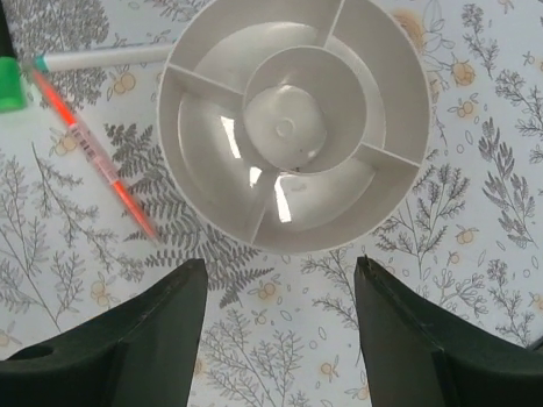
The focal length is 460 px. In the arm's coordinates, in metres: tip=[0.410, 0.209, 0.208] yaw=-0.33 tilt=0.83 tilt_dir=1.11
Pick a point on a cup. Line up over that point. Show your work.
Cup: at (177, 100)
Spot straight below the gripper: (257, 235)
Gap right in the picture ≈ -0.044 m
Gap up in the picture ≈ 0.076 m
Picture right, in the arm's axes = (cos(yaw), sin(yaw)) = (cos(-0.33), sin(-0.33)) = (0.946, -0.324)
Picture up, in the arm's axes = (-sin(yaw), cos(yaw)) = (0.324, 0.946)
Move = gap right × picture right + gap up × picture up = -0.044 × (0.946, -0.324) + 0.076 × (0.324, 0.946) = (-0.017, 0.086) m
Target = tip + move = (0.410, 0.209) + (-0.017, 0.086) = (0.393, 0.295) m
Distance to move = √((-0.017)² + 0.086²) = 0.088 m
Already lined up (within 0.02 m)? 0.088 ≥ 0.02, so no
